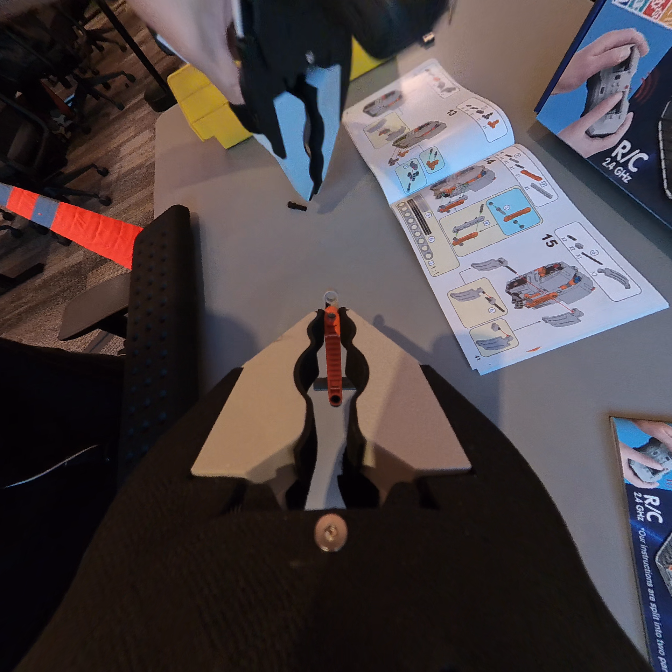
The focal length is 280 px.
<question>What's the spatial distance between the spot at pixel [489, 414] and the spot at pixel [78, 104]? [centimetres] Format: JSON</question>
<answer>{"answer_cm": 408.5}</answer>
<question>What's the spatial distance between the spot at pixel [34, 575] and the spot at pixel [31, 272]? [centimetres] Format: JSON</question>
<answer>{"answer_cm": 256.8}</answer>
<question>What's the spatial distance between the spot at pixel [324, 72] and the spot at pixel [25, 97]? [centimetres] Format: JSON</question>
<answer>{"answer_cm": 367.3}</answer>
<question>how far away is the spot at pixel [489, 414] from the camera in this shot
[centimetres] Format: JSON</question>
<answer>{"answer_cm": 19.7}</answer>
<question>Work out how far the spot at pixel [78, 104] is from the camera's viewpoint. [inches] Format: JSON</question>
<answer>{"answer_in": 102.2}</answer>
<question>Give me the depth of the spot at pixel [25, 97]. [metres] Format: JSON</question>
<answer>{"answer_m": 2.270}</answer>
